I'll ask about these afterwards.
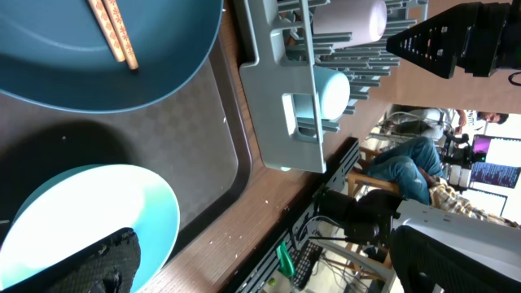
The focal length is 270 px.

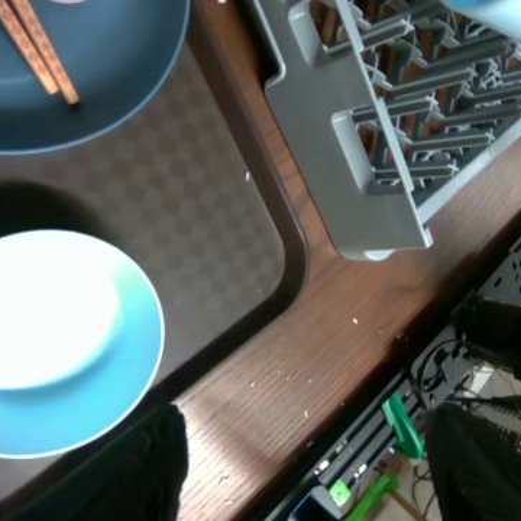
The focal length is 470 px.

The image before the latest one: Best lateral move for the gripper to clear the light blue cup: right.
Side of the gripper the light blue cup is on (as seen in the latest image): left
